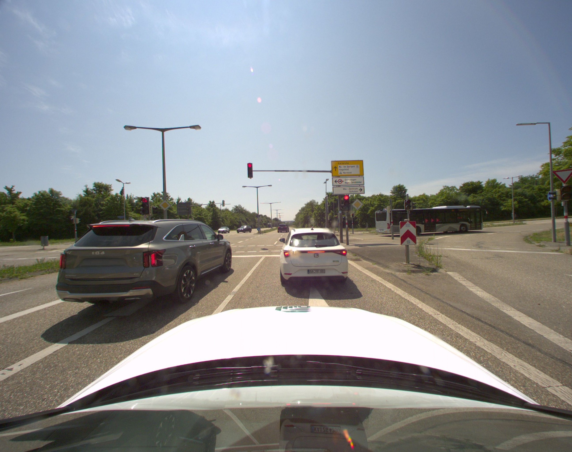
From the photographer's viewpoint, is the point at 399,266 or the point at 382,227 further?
the point at 382,227

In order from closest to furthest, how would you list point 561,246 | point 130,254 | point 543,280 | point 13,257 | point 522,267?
point 130,254 → point 543,280 → point 522,267 → point 561,246 → point 13,257

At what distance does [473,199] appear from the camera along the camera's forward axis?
55928mm

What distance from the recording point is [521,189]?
66.6 metres

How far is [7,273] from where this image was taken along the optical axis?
6761 mm

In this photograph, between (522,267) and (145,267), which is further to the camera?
(522,267)

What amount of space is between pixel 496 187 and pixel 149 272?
297 feet

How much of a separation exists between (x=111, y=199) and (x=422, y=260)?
59.5 metres

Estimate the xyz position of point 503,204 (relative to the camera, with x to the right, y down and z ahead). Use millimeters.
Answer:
(54185, -4974, 54379)

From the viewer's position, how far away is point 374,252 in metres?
9.99

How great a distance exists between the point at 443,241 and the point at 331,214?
143 ft

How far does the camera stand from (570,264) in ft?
22.9

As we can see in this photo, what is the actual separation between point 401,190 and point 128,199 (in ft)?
231

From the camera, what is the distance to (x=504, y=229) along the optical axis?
25.3 metres

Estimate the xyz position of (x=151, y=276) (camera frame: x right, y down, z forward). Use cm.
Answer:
(-229, 84, 354)

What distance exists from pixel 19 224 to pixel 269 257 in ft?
170

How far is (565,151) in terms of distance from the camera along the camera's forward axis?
1620 cm

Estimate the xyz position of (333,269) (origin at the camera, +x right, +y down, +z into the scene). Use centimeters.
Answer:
(100, 101, 488)

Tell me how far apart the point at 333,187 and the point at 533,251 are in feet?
37.2

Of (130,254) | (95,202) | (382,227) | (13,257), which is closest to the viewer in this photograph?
(130,254)

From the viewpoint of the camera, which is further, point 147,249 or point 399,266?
point 399,266

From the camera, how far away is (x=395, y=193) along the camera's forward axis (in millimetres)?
56521

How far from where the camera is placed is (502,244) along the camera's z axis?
1307cm
